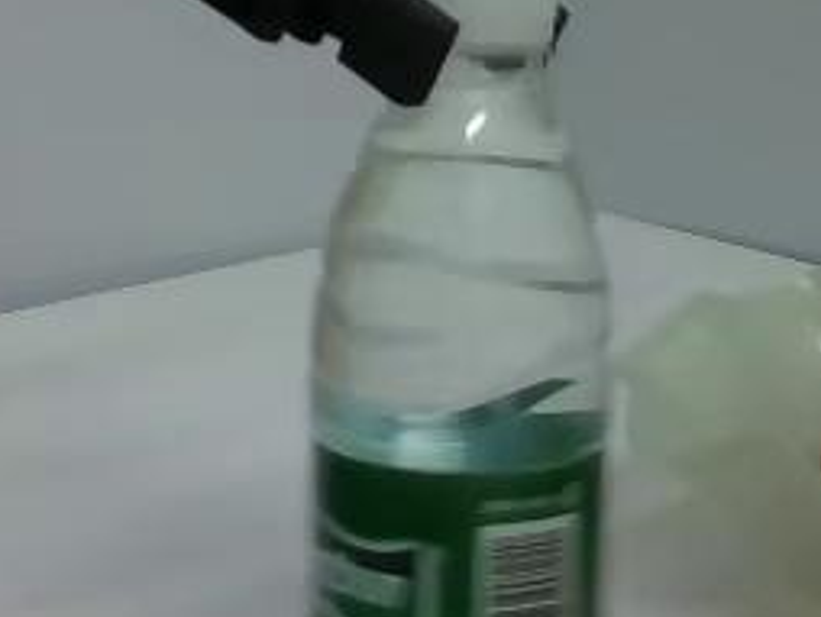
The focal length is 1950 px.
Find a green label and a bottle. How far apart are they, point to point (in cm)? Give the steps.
Green label: pixel (454, 579), depth ≈ 36.5 cm
Bottle: pixel (463, 311), depth ≈ 36.0 cm
Offset across the image ≈ 5.0 cm
Depth offset = 36.5 − 36.0 = 0.5 cm
Straight-line distance = √(offset across the image² + depth offset²) = √(5.0² + 0.5²) = 5.0 cm
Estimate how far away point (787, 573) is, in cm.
47.8
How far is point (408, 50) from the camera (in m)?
0.364
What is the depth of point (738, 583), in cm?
51.7
